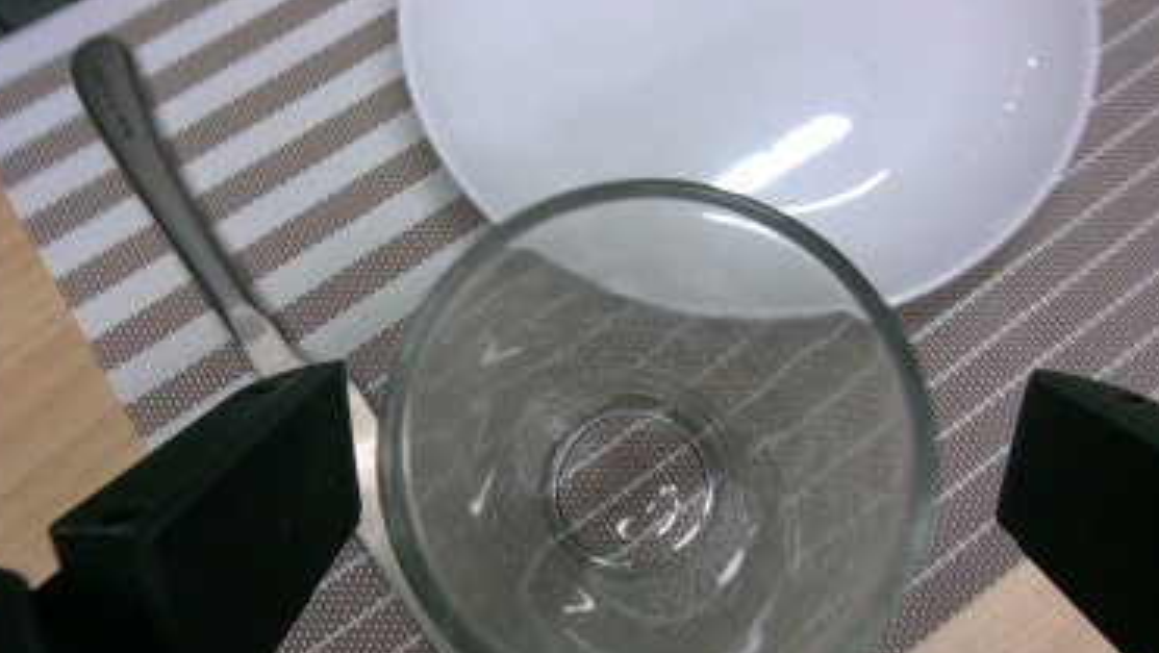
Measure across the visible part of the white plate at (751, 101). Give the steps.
Actual size ≈ 17.4 cm
Opposite edges: (435, 148), (1069, 148)
Apparent size = 1069 − 435 = 634 px
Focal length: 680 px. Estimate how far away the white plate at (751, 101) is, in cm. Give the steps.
Distance from the camera = focal length × actual size ÷ apparent size = 680 × 17.4 ÷ 634 = 18.7 cm
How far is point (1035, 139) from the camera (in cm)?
18.7
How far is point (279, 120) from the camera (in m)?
0.204
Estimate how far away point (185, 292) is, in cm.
19.3
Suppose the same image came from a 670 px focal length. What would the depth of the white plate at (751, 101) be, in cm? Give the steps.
Distance from the camera = focal length × actual size ÷ apparent size = 670 × 17.4 ÷ 634 = 18.4 cm
